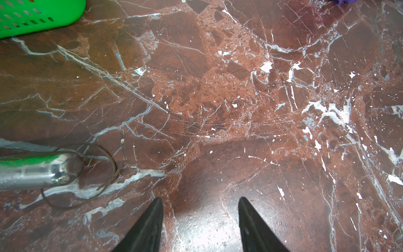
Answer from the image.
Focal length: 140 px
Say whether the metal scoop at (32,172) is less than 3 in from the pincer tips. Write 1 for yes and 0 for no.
0

